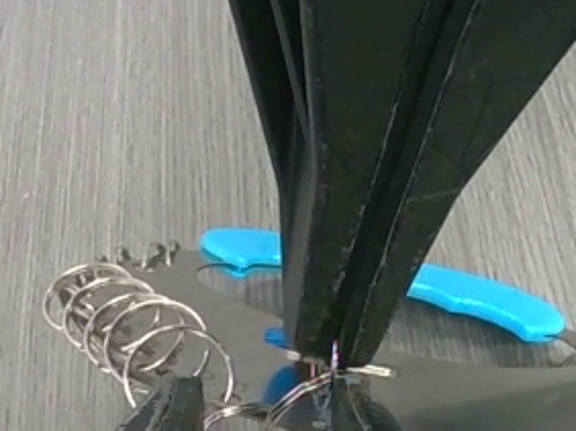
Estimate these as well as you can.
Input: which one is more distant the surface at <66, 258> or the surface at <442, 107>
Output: surface at <66, 258>
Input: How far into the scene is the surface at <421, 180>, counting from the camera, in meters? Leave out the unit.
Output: 0.109
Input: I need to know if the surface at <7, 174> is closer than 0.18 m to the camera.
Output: no
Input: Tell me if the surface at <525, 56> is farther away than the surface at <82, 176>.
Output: no
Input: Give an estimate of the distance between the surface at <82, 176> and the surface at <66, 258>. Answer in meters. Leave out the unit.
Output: 0.037
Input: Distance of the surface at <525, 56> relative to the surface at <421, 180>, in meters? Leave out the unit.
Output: 0.021
